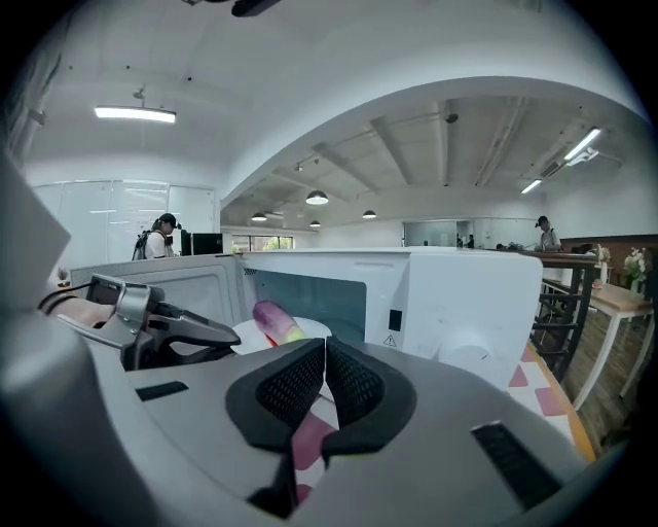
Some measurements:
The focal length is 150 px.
- How much farther off is the point at 238,265 than the eggplant @ 272,317? Measure in centimeters. Digits only.
= 11
- I'd like to know the distance between the point at 209,335 and the eggplant @ 272,317. Measure in centimeters. Digits only.
= 9
- From where this photo was taken, how far away is the point at 389,343? Measure in centimeters. Digits only.
= 14
- distance camera the point at 349,276
Measure in centimeters. Digits only.
= 17
- which one is more distant the point at 248,160 or the point at 393,306
= point at 248,160
